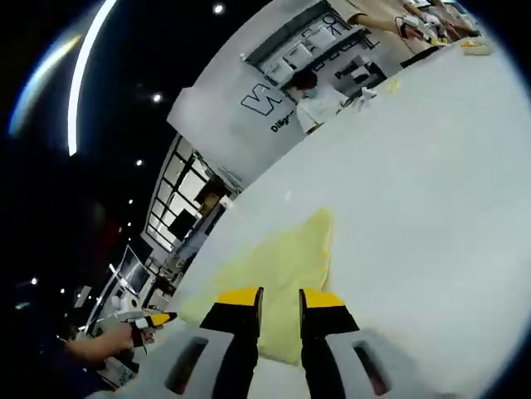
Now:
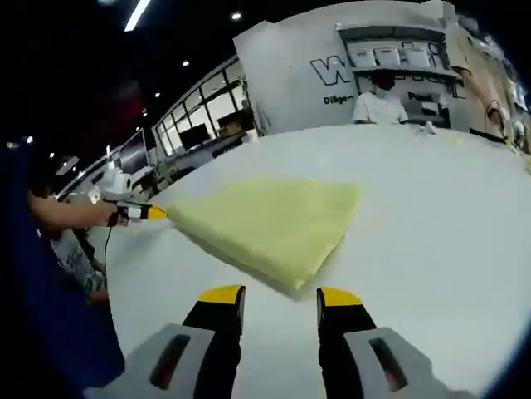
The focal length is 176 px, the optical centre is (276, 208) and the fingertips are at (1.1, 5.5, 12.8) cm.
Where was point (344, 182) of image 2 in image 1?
[314, 211]
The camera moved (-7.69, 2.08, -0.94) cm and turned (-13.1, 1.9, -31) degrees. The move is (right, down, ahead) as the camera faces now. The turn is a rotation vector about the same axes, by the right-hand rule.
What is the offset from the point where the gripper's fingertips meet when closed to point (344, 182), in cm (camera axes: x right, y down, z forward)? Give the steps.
Same point in image 1: (314, 211)
Lens distortion: too large to triangulate
Depth by eye ≈ 32.7 cm
Right of the camera ≈ 13.5 cm
Down from the camera ≈ -5.1 cm
Offset = (right, down, depth) - fingertips = (13.5, -5.1, 32.7) - (1.1, 5.5, 12.8) = (12.4, -10.6, 19.9) cm
Would the fingertips close on that exact spot? no
